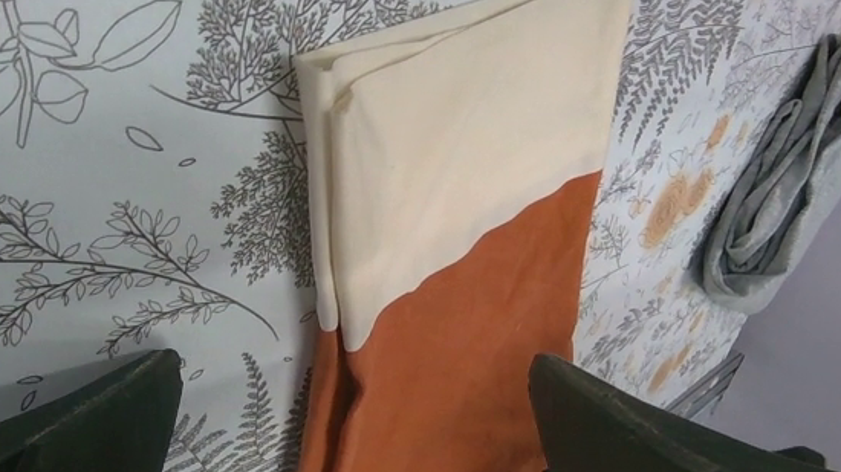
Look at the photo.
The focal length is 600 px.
I need to move sideways to line up with the grey cloth seen at [808, 150], and the move is 293 millimeters to the right.
Ignoring sideways offset, the cream cloth seen at [457, 115] is ahead of the fingertips along the gripper's axis by 73 millimeters.
The arm's lateral step to align the jaws with the cream cloth seen at [457, 115] is 30 millimeters to the right.
